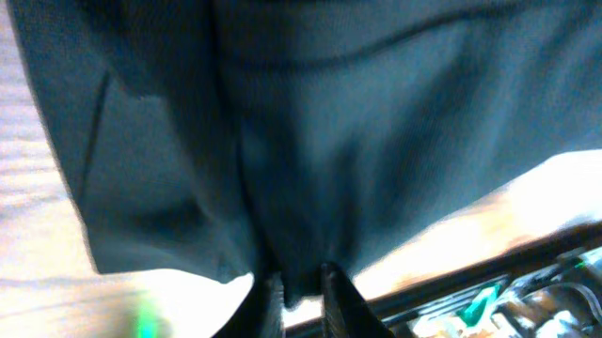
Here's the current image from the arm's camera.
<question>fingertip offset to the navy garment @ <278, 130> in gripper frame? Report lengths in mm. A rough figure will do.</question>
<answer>left by 10, up by 28, forward by 60</answer>
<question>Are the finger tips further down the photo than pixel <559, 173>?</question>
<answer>yes</answer>
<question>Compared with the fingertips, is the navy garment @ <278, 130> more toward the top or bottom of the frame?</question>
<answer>top</answer>
